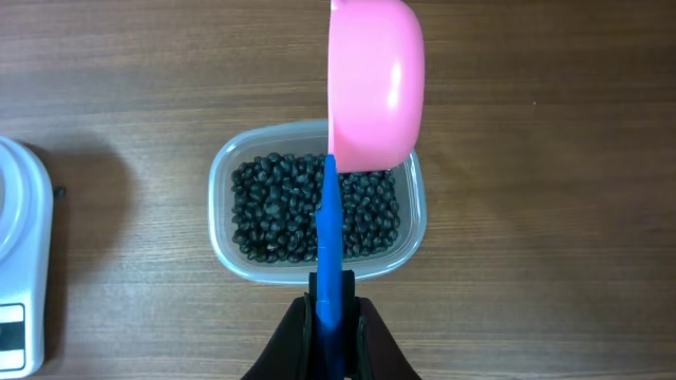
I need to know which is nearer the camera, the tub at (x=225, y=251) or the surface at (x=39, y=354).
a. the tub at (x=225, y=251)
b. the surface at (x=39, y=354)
a
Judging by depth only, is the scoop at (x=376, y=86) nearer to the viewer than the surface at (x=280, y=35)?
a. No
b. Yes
b
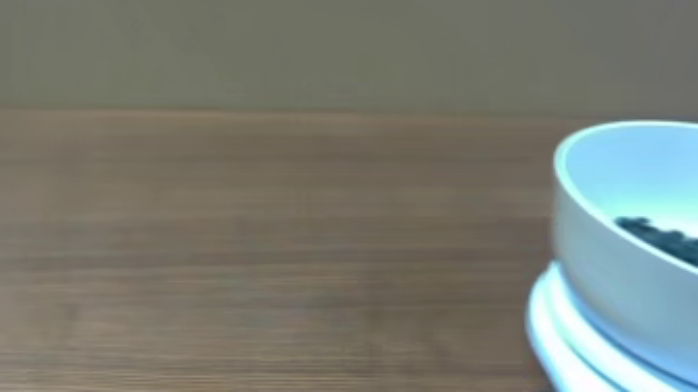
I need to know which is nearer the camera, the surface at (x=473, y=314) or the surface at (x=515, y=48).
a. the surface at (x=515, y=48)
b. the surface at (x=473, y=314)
b
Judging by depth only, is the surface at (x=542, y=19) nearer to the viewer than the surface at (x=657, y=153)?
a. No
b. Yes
a
